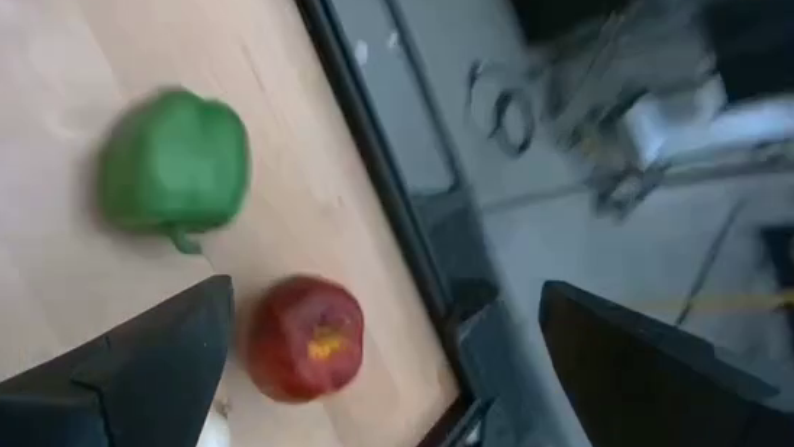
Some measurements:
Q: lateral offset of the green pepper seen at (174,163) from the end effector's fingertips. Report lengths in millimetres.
98 millimetres left
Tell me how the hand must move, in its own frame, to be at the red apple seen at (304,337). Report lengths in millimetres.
35 millimetres left / 99 millimetres down / 125 millimetres forward
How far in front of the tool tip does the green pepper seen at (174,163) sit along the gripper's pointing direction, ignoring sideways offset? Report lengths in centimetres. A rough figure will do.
13 centimetres
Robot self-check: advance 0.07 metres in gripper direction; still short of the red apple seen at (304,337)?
yes
